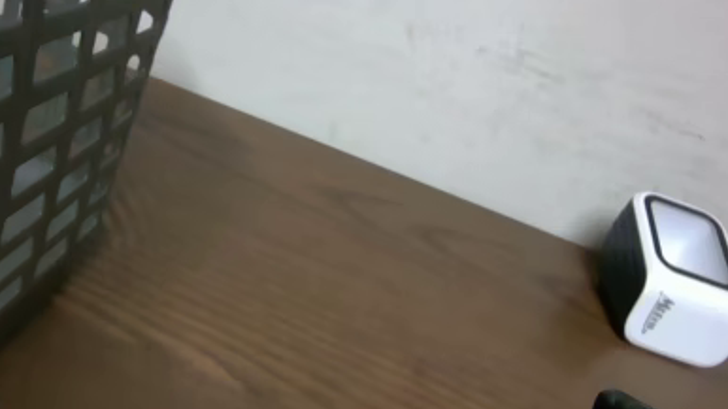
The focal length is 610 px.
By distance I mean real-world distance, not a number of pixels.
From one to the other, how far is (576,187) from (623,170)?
43 millimetres

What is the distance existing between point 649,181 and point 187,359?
18.51 inches

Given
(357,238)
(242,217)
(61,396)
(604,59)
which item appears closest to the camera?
(61,396)

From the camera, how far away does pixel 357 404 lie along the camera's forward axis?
342mm

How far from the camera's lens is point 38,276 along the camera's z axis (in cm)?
27.1

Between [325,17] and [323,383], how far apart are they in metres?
0.359

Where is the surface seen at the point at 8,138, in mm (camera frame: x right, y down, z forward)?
(-112, -21, 181)

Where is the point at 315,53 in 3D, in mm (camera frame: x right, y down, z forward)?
(-48, -145, 588)

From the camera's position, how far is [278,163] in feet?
1.807

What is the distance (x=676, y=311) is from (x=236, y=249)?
0.333 m

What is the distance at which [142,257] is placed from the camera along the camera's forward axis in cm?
37.6

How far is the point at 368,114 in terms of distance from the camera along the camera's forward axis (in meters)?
0.606

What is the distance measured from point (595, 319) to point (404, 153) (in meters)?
0.228

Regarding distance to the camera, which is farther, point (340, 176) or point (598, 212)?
point (598, 212)

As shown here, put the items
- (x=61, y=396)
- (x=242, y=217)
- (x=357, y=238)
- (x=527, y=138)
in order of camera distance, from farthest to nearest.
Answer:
(x=527, y=138)
(x=357, y=238)
(x=242, y=217)
(x=61, y=396)

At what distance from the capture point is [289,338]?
0.366m

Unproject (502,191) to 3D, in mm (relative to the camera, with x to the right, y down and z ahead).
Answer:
(134, -13, 625)

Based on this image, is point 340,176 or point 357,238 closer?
point 357,238

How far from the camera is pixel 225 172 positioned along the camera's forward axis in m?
0.501

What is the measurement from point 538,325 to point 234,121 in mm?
330

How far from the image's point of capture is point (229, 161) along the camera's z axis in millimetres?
522

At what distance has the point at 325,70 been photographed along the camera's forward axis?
0.594 m

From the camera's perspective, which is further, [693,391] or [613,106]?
[613,106]
